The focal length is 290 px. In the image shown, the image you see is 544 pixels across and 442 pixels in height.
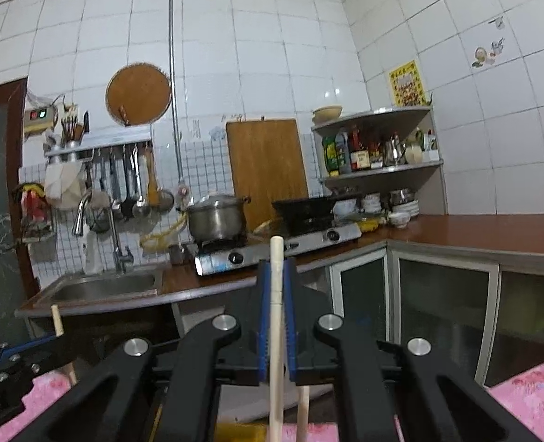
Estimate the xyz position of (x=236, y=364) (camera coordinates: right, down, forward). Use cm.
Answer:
(-0.9, 3.8, 6.9)

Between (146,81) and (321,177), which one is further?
(321,177)

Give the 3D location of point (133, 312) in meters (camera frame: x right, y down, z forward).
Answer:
(-0.496, 0.340, 0.919)

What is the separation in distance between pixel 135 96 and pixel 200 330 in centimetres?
155.3

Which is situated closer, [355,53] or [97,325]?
[97,325]

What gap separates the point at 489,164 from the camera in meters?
1.136

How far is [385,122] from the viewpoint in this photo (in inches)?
60.87

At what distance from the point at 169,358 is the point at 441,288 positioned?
1154 mm

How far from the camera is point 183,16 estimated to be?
4.461 feet

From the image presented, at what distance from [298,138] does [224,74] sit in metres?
0.581

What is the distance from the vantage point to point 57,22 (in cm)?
105.8

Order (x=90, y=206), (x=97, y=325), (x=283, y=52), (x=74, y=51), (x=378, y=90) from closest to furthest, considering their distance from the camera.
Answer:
(x=97, y=325) → (x=90, y=206) → (x=74, y=51) → (x=283, y=52) → (x=378, y=90)

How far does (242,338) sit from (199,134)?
59.35 inches

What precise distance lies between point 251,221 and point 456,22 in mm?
1605

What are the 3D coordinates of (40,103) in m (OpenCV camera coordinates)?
(-1.256, -0.590, 1.073)

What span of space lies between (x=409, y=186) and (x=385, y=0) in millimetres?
1295

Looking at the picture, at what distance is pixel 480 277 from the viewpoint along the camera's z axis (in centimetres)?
77.6

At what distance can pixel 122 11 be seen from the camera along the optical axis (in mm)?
1216

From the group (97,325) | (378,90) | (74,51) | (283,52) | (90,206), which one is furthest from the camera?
(378,90)

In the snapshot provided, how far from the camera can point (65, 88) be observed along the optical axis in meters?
1.146

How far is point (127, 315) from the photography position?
90.9cm

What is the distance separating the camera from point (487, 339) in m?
0.741
